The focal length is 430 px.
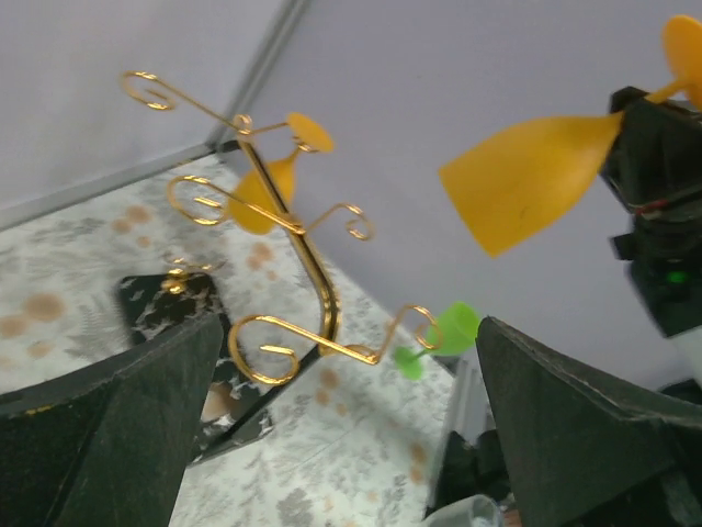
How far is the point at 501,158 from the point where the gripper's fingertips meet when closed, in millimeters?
195

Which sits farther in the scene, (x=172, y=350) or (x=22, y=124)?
(x=22, y=124)

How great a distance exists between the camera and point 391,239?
3.001 ft

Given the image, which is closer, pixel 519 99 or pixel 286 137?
pixel 519 99

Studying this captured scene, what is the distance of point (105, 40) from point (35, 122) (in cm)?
12.7

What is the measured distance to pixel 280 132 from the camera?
891 mm

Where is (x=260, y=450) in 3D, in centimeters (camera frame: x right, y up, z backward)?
(-12.4, -24.0, -56.3)

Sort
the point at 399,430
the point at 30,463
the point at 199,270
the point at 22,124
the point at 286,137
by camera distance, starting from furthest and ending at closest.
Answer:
the point at 286,137 > the point at 399,430 > the point at 199,270 > the point at 22,124 > the point at 30,463

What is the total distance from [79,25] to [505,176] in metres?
0.46

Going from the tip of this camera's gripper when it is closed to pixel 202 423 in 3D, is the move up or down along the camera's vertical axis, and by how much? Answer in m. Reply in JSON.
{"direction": "down", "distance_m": 0.170}

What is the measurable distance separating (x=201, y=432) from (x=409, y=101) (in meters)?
0.64

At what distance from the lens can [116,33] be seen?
49.1 centimetres

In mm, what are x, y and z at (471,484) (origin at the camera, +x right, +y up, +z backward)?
(189, -347, -682)

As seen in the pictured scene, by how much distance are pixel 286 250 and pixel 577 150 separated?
637 mm

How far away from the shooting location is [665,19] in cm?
60.3

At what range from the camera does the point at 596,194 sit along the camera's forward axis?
2.420 ft

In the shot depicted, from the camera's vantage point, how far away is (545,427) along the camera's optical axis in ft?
0.32

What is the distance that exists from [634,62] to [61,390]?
0.81 meters

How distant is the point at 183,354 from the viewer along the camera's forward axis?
0.12m

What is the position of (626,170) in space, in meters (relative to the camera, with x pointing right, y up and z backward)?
(0.194, 0.070, -0.299)

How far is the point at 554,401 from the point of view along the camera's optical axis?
0.09 metres

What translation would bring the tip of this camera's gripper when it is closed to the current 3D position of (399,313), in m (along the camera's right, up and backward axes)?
(0.104, -0.077, -0.782)

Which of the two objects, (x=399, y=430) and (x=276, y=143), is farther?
(x=276, y=143)

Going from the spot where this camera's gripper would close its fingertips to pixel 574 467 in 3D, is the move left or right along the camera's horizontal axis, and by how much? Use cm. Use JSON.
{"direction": "right", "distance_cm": 4.8}

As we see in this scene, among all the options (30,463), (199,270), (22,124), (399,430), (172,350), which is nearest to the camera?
(30,463)

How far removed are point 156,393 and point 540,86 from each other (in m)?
0.77

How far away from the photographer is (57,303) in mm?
519
